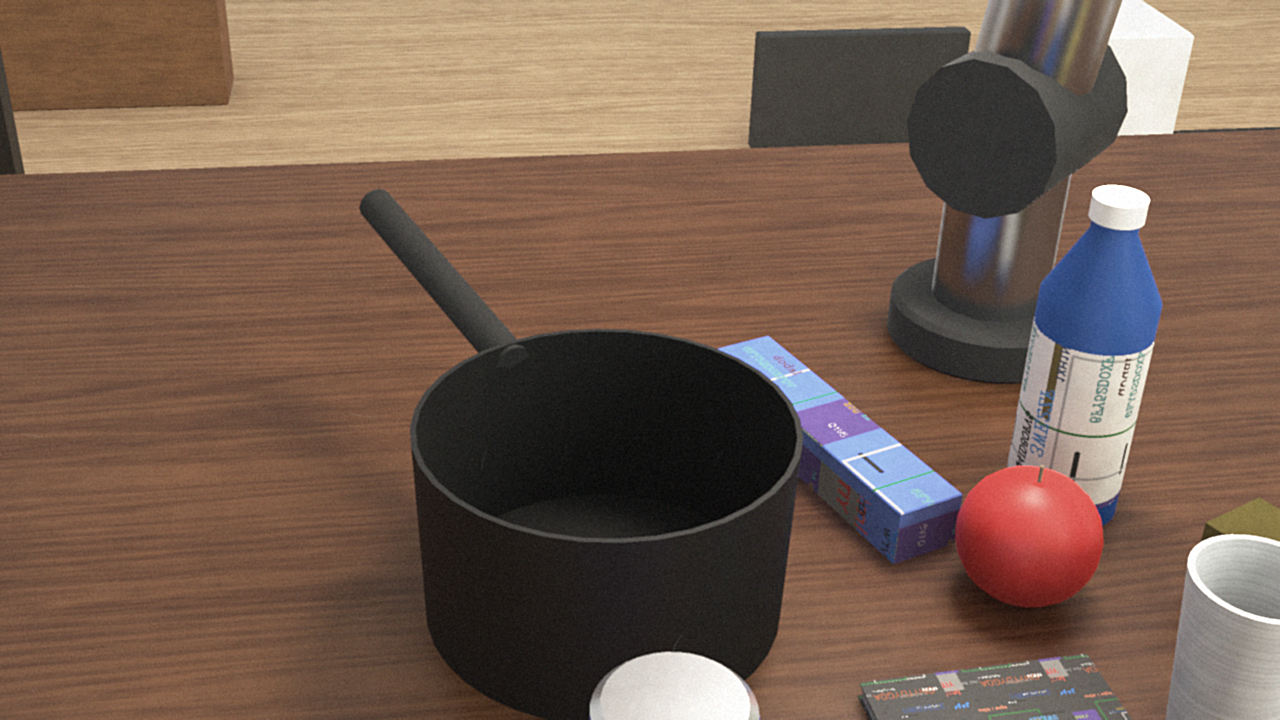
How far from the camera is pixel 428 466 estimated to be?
31.37 inches

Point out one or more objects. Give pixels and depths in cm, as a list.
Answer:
- box [860, 462]: 88.3 cm

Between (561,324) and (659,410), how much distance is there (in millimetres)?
240

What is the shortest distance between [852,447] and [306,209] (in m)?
0.568

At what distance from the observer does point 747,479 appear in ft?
2.779

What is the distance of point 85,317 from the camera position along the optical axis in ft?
3.551

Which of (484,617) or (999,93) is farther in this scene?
(999,93)

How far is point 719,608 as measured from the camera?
72.4 cm

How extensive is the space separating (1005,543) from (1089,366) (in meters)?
0.118

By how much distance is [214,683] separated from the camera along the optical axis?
0.759 m

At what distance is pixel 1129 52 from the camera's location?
79.88 inches

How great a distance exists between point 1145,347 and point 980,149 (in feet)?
0.642

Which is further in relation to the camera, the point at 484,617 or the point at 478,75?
the point at 478,75

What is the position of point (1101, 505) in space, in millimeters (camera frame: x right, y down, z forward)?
(273, 86, 886)

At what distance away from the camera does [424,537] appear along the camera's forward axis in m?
0.753

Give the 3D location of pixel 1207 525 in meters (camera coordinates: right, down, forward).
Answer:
(0.311, 0.091, 0.823)

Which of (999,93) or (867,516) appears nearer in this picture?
(867,516)

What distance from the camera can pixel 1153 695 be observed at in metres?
0.770
